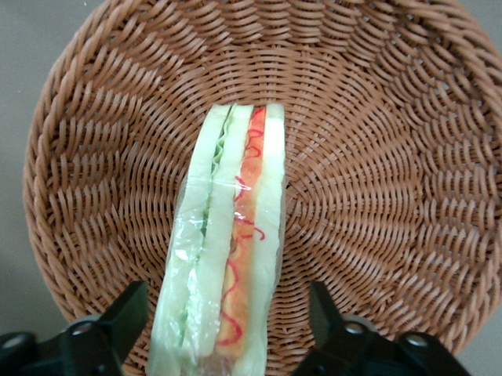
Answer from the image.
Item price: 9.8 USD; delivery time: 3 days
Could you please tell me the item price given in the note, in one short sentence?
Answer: The item price is 9.8 USD.
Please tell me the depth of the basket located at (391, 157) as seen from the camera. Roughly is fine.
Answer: 8 in
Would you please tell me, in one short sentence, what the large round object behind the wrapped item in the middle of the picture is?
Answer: It is a wicker basket.
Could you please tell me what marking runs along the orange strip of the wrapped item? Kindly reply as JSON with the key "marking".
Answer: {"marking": "squiggly red line"}
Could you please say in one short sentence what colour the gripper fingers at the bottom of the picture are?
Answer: The gripper fingers are black.
